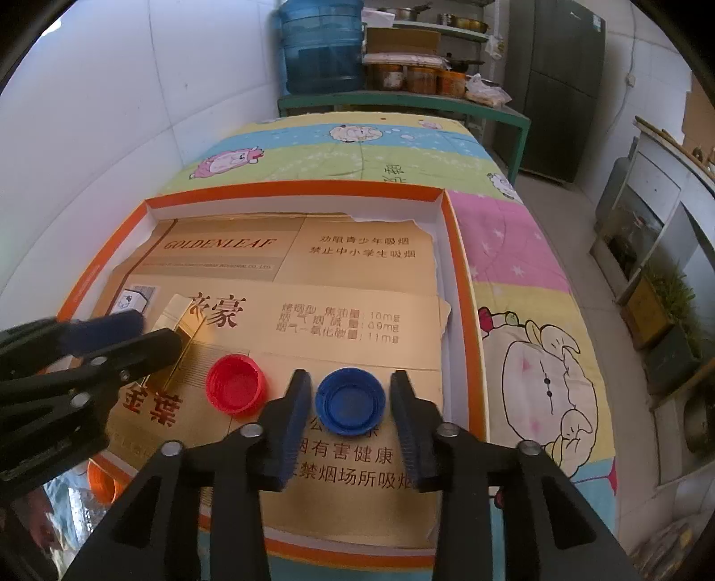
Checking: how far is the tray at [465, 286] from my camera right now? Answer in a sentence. The depth is 134 mm.
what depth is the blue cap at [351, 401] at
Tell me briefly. 117 mm or so.
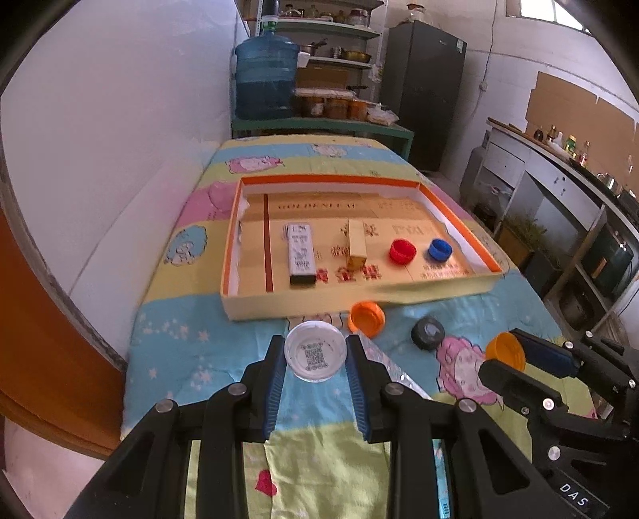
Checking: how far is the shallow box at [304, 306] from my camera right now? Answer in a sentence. The depth is 196 mm.
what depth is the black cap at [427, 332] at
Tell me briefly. 192 mm or so.
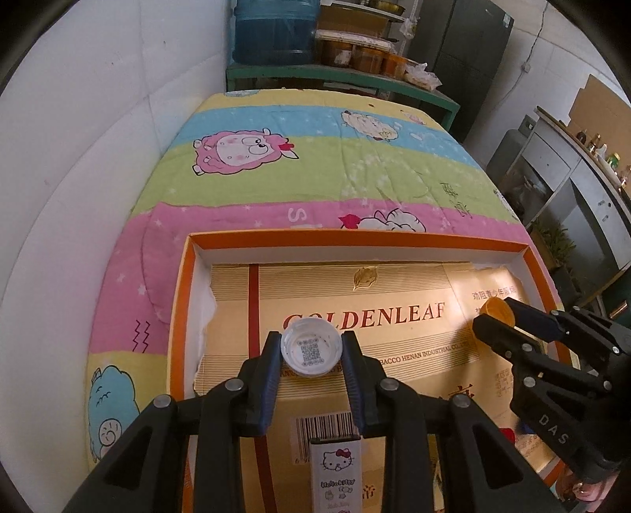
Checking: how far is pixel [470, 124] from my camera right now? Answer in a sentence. The depth is 1434 mm.
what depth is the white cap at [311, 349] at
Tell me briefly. 120 mm or so.
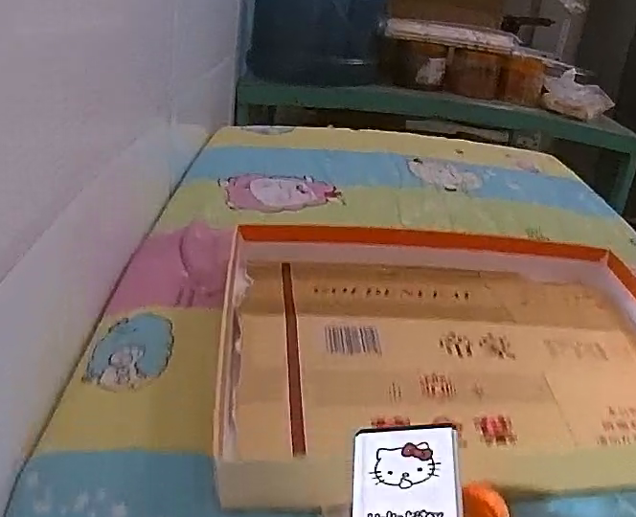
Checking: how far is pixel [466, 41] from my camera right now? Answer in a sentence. The depth is 1088 mm.
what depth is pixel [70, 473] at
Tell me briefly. 249 mm or so.
